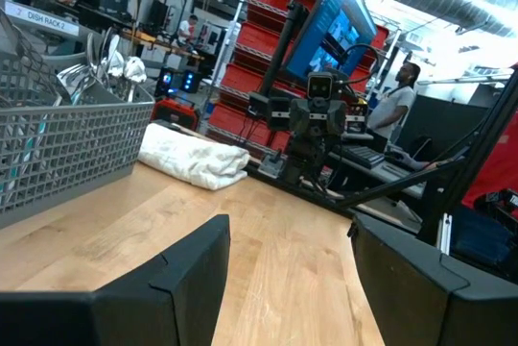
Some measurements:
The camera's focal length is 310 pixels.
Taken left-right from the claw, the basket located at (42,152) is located 24 cm to the left.
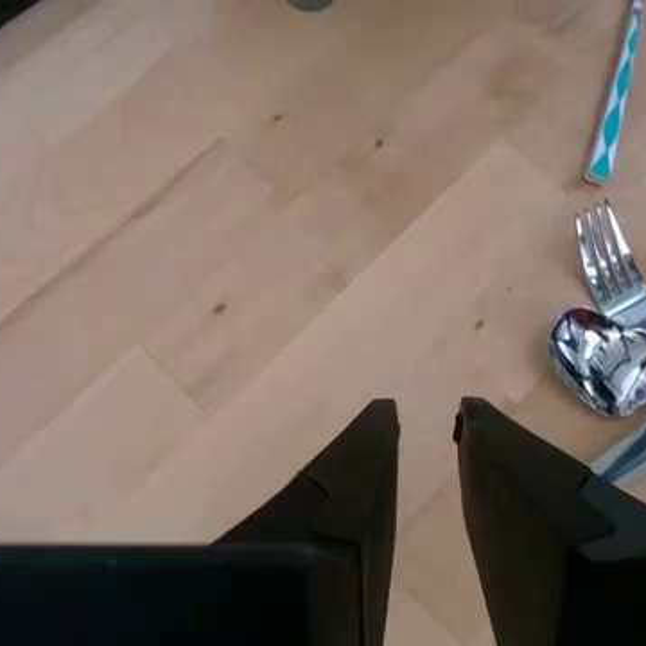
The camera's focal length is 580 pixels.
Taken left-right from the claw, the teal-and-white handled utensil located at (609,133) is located 11 cm to the right.
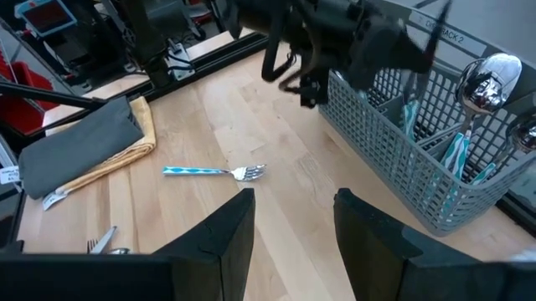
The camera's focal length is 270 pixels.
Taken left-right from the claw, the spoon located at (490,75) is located 20 cm to the right.
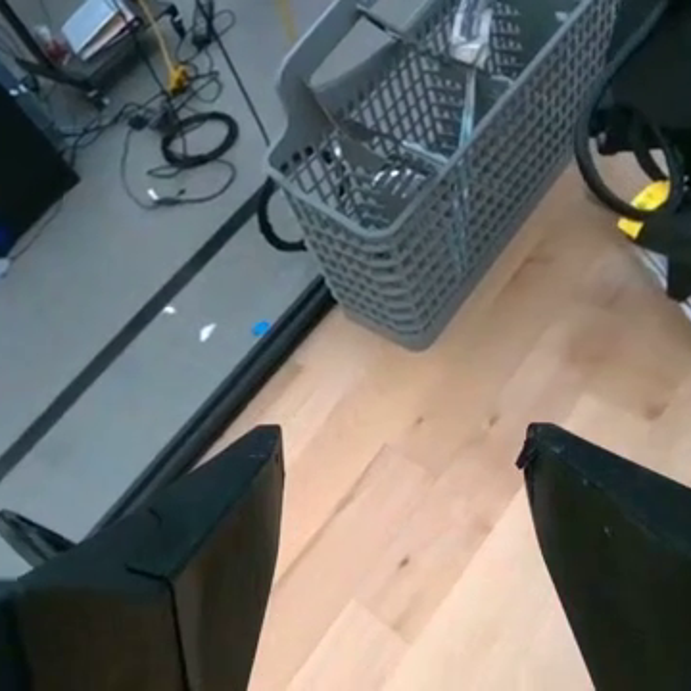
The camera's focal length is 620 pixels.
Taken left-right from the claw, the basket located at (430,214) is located 4 cm to the right.
